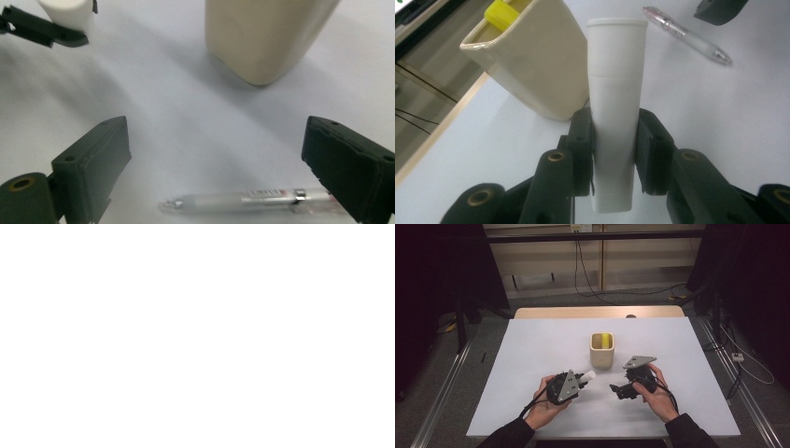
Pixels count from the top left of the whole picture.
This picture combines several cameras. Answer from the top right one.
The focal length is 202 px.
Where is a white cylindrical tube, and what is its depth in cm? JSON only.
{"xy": [617, 107], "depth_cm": 8.6}
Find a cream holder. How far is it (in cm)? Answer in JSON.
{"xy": [535, 70], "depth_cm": 15.9}
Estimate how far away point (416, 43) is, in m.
0.854
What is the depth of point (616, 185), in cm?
9.6
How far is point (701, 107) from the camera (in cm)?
15.9
